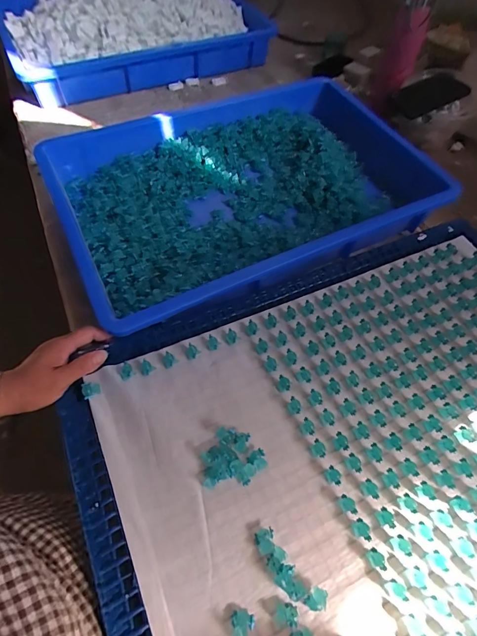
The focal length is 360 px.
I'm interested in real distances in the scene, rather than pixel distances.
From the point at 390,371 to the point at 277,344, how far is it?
134 mm

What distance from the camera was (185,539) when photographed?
316 mm

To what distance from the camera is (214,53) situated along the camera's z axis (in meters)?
0.75

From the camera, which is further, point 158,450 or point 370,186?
point 370,186

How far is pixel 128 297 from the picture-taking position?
0.45m

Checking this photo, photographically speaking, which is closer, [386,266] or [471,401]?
[471,401]

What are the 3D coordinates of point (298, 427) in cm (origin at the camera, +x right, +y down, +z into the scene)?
(6.4, 11.6, 37.7)

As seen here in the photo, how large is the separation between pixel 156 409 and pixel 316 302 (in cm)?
23.3

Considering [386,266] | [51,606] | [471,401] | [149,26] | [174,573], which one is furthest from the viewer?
[149,26]

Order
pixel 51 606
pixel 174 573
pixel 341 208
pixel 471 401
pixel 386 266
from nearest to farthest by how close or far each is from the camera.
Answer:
pixel 51 606 < pixel 174 573 < pixel 471 401 < pixel 386 266 < pixel 341 208

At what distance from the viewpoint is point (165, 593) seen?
11.57 inches

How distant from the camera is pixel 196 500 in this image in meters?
0.33

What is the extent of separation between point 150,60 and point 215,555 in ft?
2.62

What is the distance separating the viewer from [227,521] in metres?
0.33

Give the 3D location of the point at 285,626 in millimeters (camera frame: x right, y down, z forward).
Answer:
(39, 254, 293)

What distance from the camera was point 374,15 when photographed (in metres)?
0.87

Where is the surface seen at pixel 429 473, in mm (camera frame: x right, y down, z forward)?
(195, 159, 365)

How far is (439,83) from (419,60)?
0.860 feet

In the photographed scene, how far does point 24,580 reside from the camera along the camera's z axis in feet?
0.77

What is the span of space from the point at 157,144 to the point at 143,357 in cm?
39.8

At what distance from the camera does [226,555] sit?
1.027 feet

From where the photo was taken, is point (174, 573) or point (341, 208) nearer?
point (174, 573)

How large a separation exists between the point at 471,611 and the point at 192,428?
289 millimetres
